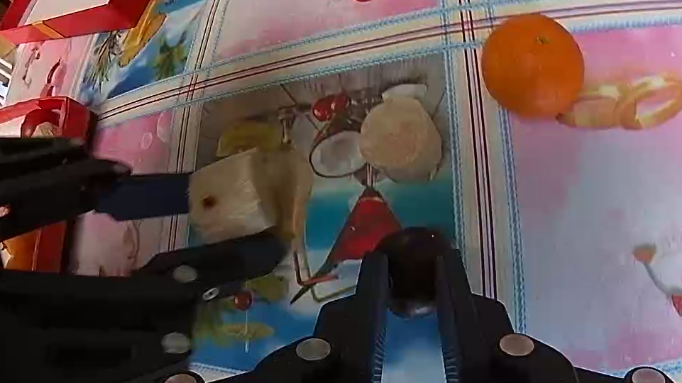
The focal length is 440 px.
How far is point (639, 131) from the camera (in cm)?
14.3
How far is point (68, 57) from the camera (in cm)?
28.7
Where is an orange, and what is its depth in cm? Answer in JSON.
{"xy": [532, 65], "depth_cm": 13.3}
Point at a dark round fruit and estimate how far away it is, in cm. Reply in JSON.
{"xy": [414, 251], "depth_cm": 13.2}
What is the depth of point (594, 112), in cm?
15.0
